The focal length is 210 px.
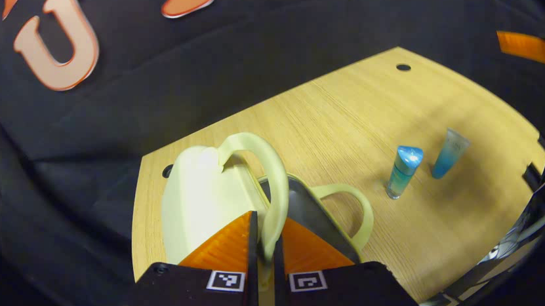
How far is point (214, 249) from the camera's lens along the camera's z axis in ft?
0.285

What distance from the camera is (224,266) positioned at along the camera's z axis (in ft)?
0.241

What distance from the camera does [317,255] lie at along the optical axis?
8.5 cm

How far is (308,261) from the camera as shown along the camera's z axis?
0.268 ft

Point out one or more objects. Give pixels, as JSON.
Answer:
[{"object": "wooden table", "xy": [369, 109]}, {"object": "cream suitcase", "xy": [199, 194]}]

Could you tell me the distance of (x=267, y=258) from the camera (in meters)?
0.096
